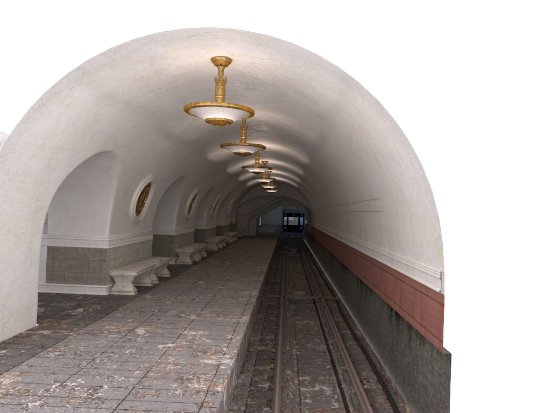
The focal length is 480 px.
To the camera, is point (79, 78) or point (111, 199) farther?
point (111, 199)

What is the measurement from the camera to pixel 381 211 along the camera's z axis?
8840 millimetres

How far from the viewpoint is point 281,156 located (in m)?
17.6

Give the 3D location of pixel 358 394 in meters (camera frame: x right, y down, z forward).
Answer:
(1.28, 2.91, 7.37)

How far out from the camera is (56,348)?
20.2 ft

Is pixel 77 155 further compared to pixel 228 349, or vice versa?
pixel 77 155

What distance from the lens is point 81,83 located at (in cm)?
607

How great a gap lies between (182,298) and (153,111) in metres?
3.88

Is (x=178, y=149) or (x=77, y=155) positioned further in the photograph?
(x=178, y=149)

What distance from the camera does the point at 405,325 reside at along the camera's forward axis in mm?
7604

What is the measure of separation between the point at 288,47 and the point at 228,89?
284 centimetres

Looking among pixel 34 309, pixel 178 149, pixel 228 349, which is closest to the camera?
pixel 228 349

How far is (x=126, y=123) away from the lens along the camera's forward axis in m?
8.22

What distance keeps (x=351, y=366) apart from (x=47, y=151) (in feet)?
19.7

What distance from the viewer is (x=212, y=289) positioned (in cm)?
1122

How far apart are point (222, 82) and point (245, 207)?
28.8 meters

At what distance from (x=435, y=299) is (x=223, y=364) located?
2704mm

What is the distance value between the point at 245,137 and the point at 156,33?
483cm

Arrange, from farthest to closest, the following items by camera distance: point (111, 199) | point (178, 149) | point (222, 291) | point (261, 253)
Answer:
point (261, 253) → point (178, 149) → point (222, 291) → point (111, 199)

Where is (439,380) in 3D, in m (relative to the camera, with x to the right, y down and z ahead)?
(2.03, 2.15, 5.89)

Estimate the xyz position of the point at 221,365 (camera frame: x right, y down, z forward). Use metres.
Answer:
(-0.64, 1.90, 5.71)

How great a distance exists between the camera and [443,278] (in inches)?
220

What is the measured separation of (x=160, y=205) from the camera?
15950 mm
